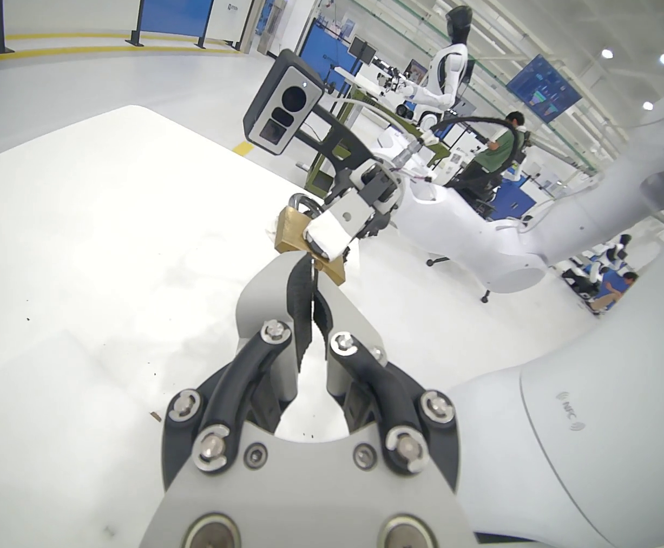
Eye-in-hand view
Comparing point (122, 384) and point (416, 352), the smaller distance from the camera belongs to point (122, 384).
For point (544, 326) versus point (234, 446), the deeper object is point (544, 326).
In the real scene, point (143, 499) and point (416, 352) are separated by 147 cm, point to point.
